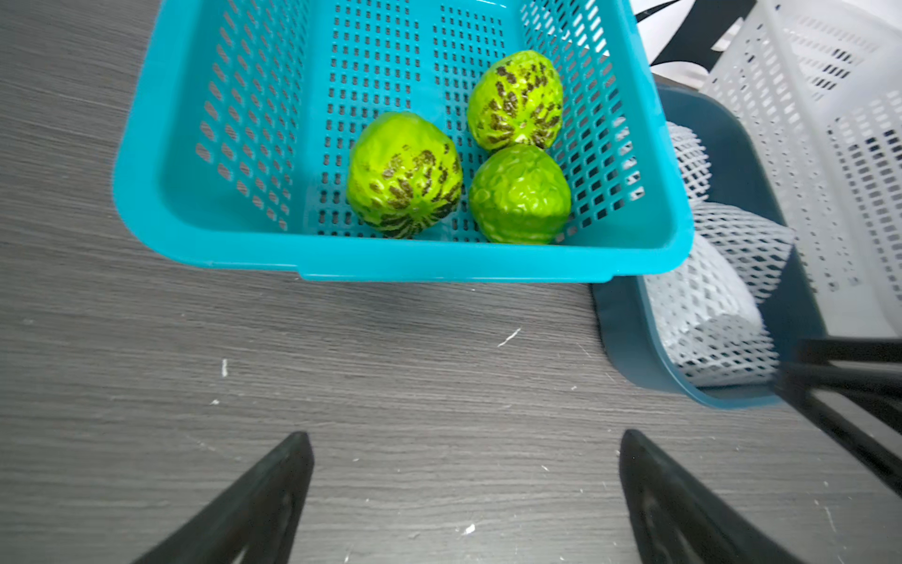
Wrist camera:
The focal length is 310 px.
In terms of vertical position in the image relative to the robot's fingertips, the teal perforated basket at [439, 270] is further up.
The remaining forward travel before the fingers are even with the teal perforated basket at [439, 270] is 5 centimeters.
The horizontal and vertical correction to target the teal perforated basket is 1 centimeter left and 3 centimeters up.
